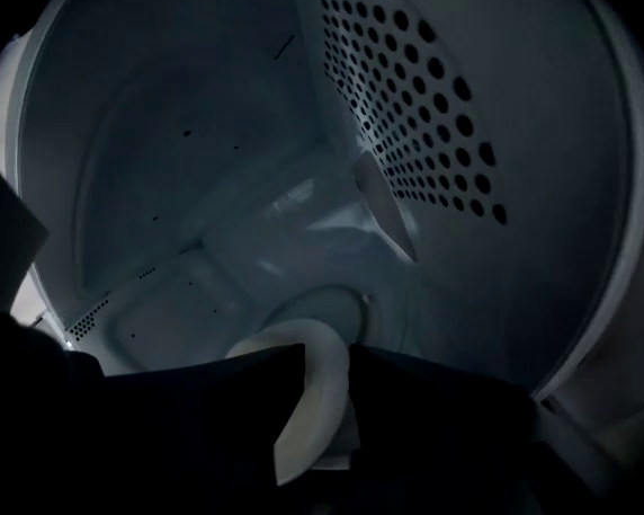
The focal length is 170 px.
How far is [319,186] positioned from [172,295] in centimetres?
27.1

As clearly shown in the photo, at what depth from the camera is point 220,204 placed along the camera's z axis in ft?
0.724

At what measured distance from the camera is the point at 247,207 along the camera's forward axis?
25.8 cm

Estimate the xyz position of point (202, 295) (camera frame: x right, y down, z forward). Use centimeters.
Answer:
(-20.2, 6.3, 25.0)

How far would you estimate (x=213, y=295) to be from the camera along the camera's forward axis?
0.269 m

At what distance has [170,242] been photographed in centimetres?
19.9

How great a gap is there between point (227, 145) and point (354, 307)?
7.80 inches

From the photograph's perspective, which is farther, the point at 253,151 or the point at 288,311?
the point at 288,311

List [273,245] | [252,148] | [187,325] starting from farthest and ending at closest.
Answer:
[273,245] → [187,325] → [252,148]

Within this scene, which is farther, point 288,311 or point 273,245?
point 273,245

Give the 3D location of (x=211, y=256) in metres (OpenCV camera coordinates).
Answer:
(-0.211, -0.003, 0.292)

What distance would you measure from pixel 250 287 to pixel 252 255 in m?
0.073

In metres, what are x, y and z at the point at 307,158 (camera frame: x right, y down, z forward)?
(-0.020, -0.137, 0.216)

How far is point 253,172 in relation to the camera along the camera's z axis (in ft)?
0.650

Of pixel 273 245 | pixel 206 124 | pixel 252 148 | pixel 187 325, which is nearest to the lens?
pixel 206 124

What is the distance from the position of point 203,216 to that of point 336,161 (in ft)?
0.670

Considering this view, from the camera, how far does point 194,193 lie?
0.524ft

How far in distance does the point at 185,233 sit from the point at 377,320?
0.280 metres

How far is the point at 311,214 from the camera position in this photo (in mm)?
271

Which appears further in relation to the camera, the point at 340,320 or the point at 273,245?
the point at 273,245

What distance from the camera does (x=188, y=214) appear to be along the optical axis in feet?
0.611

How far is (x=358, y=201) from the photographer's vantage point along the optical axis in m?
0.246

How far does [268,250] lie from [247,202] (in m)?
0.094
